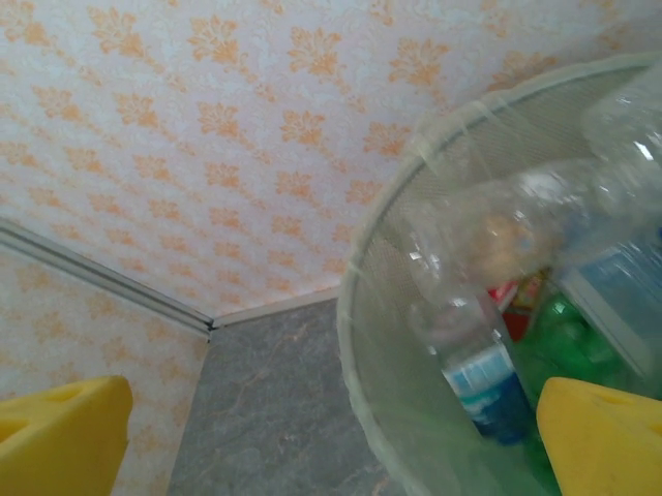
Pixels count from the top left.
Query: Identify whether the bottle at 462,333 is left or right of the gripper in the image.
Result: right
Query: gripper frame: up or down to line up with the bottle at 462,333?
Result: down
